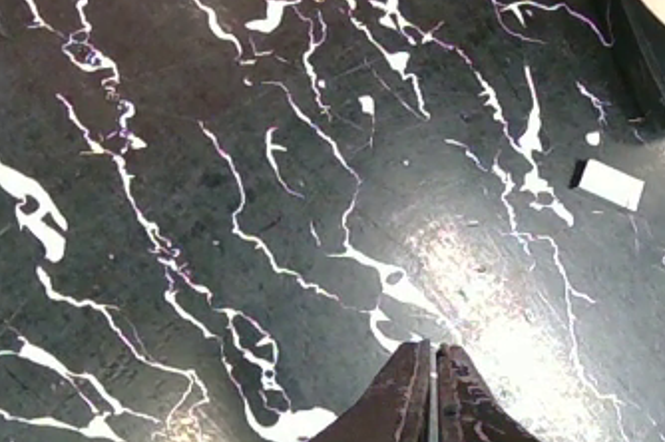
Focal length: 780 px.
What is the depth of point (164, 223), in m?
0.277
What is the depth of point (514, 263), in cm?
30.1
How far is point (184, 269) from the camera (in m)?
0.277
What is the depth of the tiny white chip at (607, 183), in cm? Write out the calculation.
Actual span ≈ 2.7 cm
Edges: (574, 170), (639, 196)
Apparent span = sqrt((639 - 574)^2 + (196 - 170)^2) = 70 px
Distance = focal length * actual span / apparent span = 780 * 2.7 / 70 = 30.1 cm
